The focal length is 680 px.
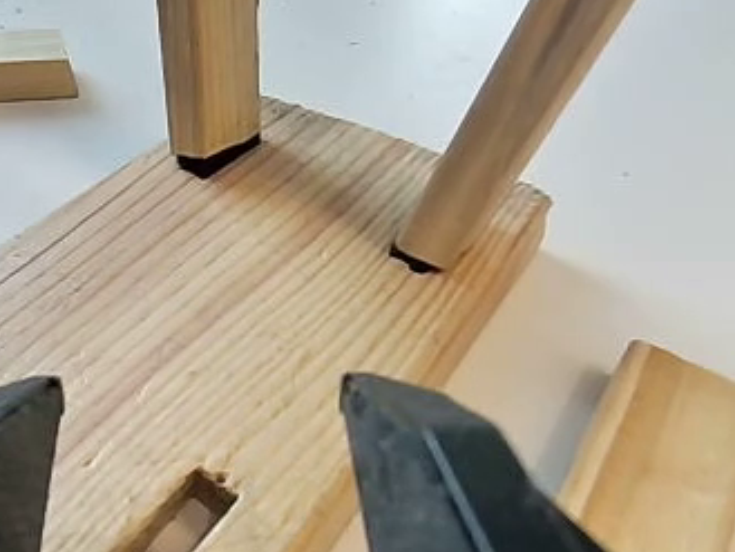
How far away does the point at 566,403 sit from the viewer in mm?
216

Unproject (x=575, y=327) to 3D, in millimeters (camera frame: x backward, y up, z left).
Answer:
(-241, -18, -67)

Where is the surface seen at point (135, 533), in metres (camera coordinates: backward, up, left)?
(-0.136, -0.056, 0.050)

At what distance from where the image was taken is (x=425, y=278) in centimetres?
21.2

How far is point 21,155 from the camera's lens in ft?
0.92

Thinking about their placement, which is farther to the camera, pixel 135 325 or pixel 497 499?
pixel 135 325

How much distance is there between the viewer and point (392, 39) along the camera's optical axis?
39.6 cm

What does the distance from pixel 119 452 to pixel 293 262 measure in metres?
0.08

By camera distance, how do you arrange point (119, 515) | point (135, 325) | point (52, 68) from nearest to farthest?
point (119, 515) → point (135, 325) → point (52, 68)

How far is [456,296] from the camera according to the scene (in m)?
0.21

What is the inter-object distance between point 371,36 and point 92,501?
0.32m

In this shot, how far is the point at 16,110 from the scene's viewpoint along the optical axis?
305 mm

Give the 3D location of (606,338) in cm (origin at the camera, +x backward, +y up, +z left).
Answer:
(-23.9, -2.1, -7.6)

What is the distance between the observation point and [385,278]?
210mm

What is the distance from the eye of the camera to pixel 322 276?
20.7 cm

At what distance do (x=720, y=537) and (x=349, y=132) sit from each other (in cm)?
17.5

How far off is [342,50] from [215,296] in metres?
0.23

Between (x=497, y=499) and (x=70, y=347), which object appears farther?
(x=70, y=347)

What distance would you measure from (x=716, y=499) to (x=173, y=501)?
127mm

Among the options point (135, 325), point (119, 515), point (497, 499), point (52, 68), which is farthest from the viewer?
point (52, 68)

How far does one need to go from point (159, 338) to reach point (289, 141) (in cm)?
10.9

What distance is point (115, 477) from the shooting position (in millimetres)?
145

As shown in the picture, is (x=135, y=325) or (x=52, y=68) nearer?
(x=135, y=325)
